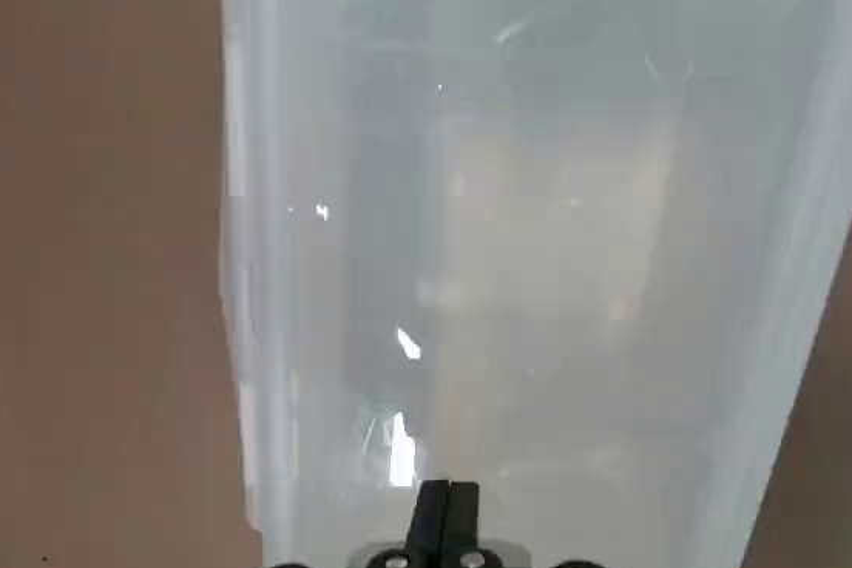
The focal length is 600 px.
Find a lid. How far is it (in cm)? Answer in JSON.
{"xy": [562, 219], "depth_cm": 25.5}
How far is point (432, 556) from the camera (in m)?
0.117
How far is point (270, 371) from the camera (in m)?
0.276
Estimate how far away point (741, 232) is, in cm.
26.8
